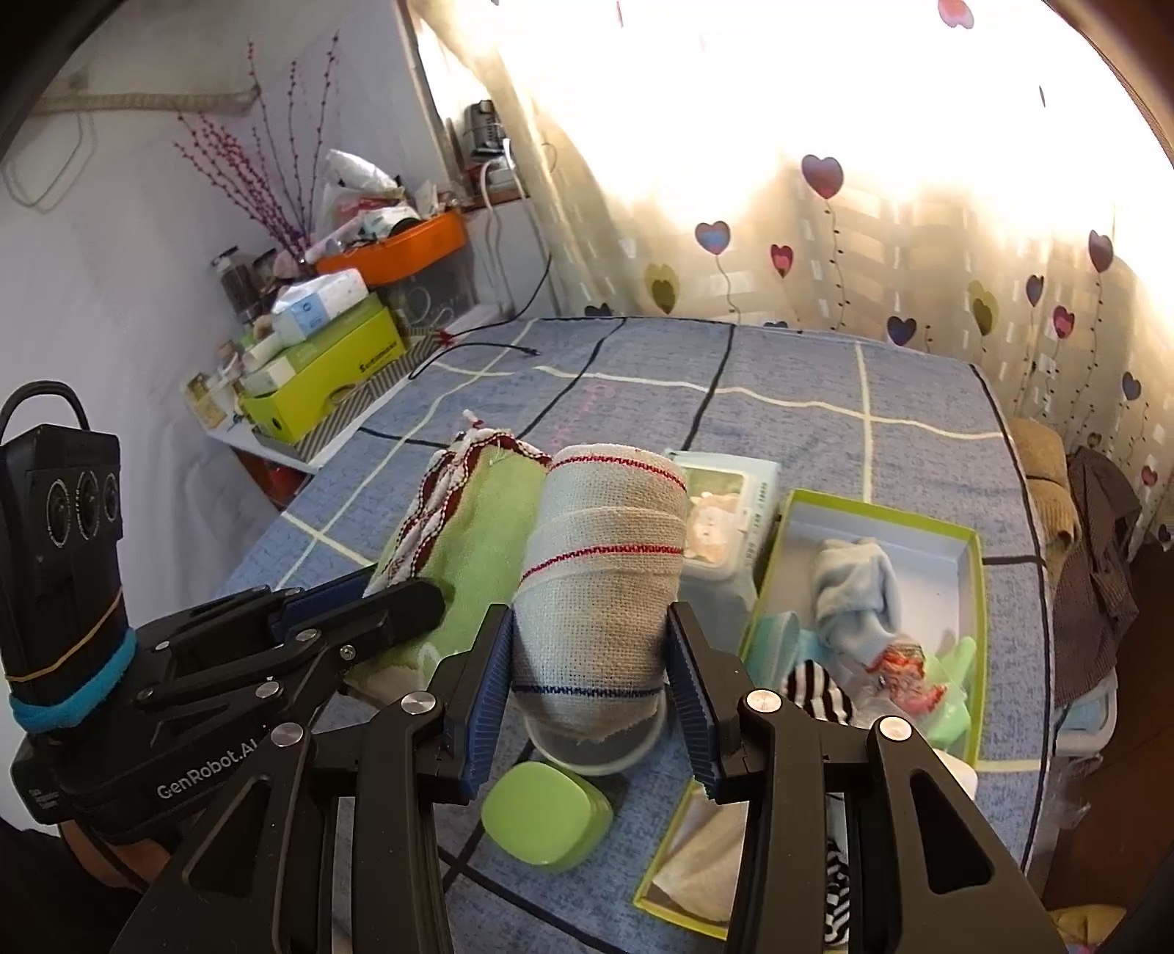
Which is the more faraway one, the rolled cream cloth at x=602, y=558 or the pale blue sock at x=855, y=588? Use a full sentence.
Of the rolled cream cloth at x=602, y=558 and the pale blue sock at x=855, y=588, the one farther from the camera is the pale blue sock.
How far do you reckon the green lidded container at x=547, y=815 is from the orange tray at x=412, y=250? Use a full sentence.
The orange tray at x=412, y=250 lies at a distance from the green lidded container at x=547, y=815 of about 77.8 cm.
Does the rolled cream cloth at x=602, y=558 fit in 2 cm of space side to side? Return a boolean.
false
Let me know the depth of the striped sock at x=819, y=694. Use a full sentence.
The striped sock at x=819, y=694 lies at roughly 18.4 cm from the camera.
